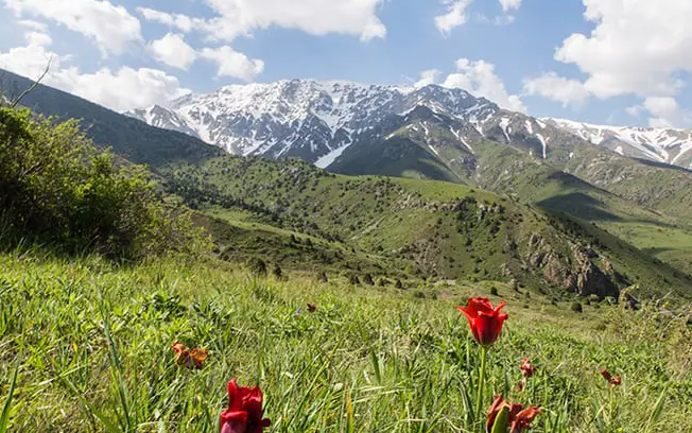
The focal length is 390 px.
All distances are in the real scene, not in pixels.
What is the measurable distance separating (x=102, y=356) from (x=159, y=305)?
1.40 metres

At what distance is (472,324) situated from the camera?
6.47ft

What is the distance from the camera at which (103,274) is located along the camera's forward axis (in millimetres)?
6083

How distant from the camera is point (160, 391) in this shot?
2304mm

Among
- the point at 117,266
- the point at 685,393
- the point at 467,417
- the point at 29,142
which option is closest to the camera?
the point at 467,417

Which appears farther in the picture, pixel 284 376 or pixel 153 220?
pixel 153 220

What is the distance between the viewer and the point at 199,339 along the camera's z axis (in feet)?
11.2

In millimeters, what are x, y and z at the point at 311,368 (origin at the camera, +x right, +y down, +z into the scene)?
(-239, 1085, 2817)

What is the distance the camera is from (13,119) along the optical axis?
37.6ft

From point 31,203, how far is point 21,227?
1.18m

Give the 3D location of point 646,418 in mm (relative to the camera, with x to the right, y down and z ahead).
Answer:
(2346, 1574, 2954)

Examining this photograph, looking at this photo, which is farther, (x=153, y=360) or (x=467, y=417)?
(x=153, y=360)

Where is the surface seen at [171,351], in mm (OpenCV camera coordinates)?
(-1287, 1003, 2980)

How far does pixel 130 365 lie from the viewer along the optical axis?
2.45 metres

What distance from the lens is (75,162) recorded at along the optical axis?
13398 mm

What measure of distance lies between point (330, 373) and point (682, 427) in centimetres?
347

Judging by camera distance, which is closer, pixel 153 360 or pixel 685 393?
pixel 153 360

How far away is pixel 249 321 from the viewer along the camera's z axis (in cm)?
437

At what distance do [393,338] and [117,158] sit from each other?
17.5 meters

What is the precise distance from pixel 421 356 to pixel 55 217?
12229mm

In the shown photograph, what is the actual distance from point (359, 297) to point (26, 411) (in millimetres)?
6590

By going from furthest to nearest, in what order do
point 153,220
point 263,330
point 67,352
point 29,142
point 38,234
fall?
point 153,220
point 29,142
point 38,234
point 263,330
point 67,352

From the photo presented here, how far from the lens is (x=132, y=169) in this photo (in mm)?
16983
